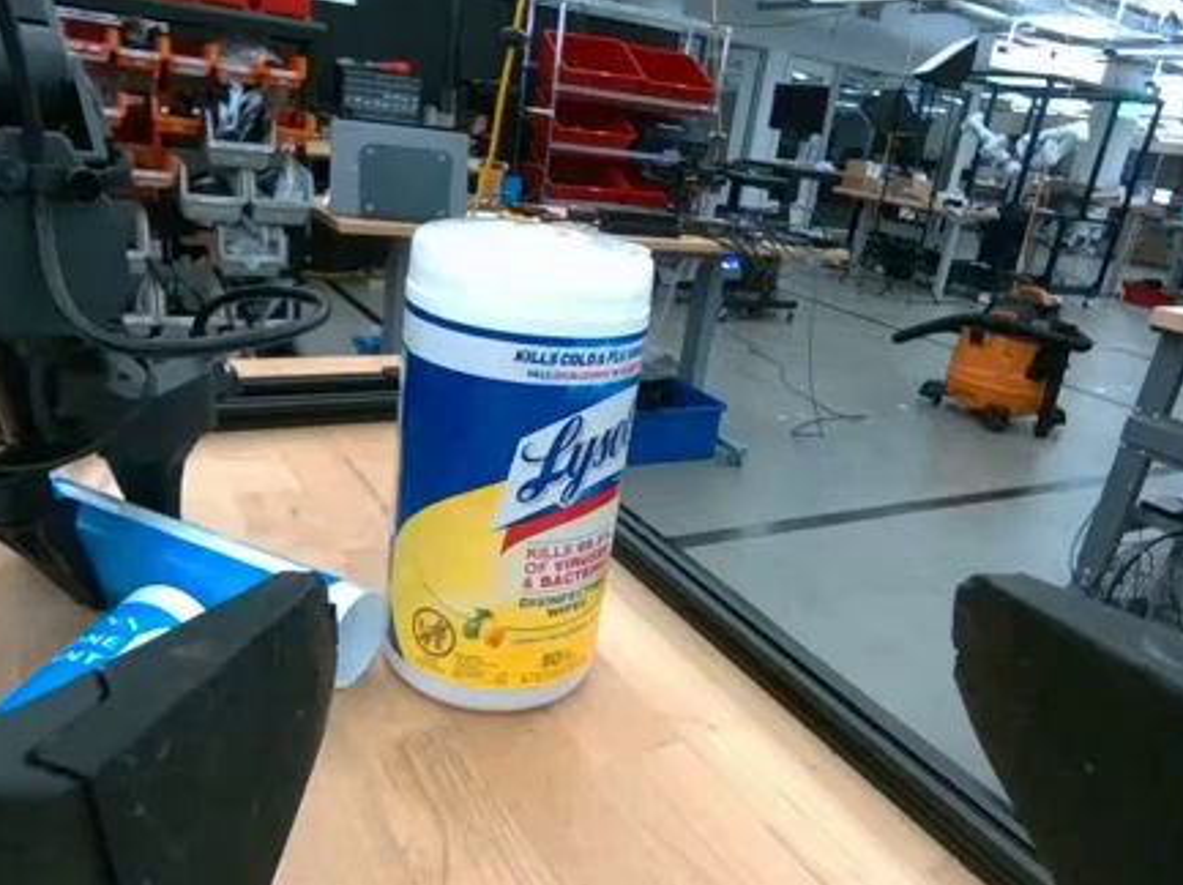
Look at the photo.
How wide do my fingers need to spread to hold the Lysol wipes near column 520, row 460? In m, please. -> About 0.097 m.
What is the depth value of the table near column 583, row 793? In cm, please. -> About 36.4 cm.
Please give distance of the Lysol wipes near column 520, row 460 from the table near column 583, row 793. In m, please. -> About 0.141 m.
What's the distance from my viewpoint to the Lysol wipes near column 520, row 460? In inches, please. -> About 14.1 in.
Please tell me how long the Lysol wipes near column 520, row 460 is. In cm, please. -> About 21.7 cm.
